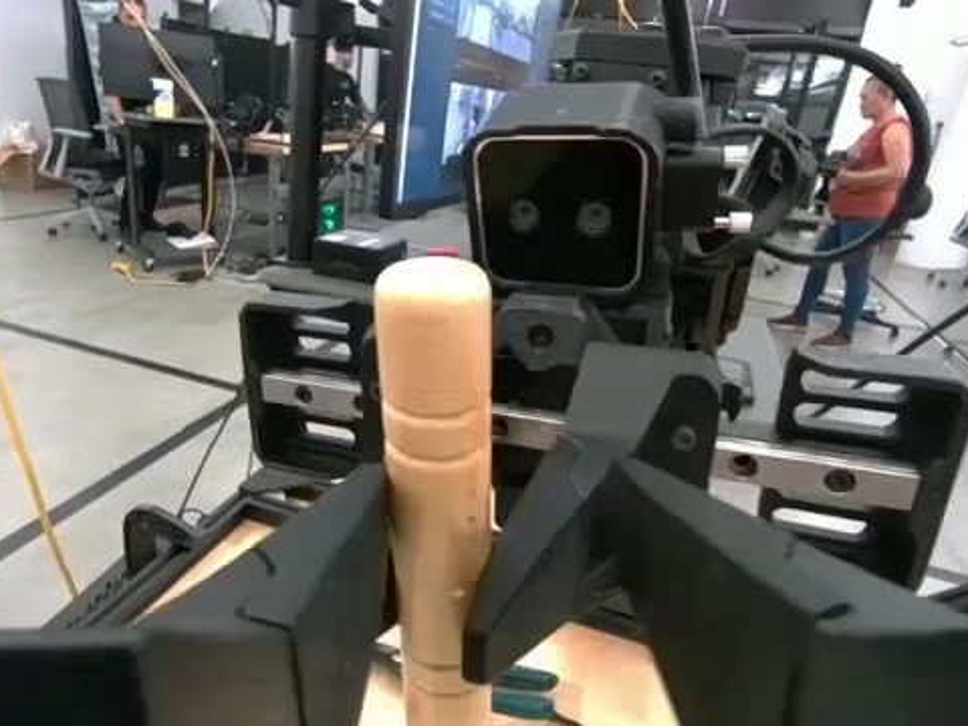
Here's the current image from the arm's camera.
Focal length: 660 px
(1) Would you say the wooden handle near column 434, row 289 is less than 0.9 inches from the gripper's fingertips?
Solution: no
